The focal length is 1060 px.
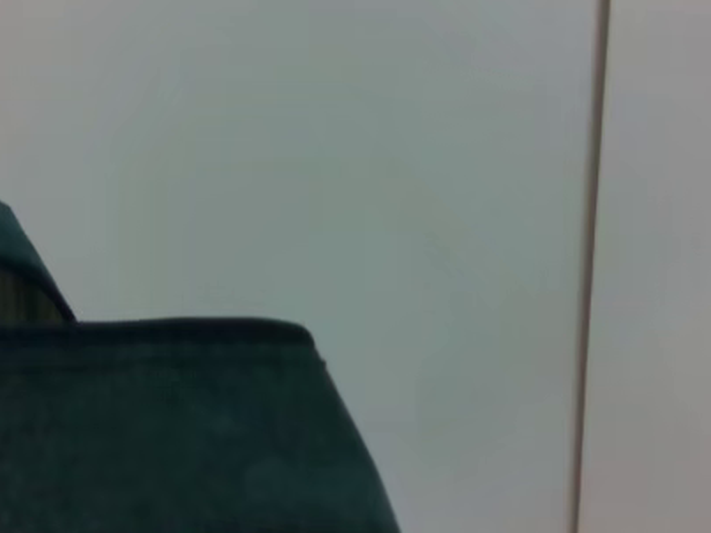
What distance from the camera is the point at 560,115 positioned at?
367 millimetres

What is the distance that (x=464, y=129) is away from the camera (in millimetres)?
387

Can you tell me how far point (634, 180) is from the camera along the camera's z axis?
1.172ft

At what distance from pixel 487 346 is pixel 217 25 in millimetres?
171

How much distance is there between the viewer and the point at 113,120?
1.565 feet

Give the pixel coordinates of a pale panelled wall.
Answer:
(276, 105)

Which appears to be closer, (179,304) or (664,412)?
(664,412)

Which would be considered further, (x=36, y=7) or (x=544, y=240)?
(x=36, y=7)

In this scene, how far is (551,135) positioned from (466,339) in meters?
0.08

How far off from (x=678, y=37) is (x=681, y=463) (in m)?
0.14

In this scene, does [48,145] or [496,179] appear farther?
[48,145]

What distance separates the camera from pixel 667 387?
36.2 centimetres

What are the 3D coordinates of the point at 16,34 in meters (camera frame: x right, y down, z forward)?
(-0.160, -0.109, 0.501)

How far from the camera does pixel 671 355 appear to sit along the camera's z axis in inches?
14.17

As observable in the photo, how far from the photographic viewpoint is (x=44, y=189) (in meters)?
0.51

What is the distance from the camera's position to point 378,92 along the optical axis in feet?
1.32

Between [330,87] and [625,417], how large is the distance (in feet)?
0.54

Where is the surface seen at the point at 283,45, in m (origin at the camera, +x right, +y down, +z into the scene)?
(-0.029, -0.088, 0.422)
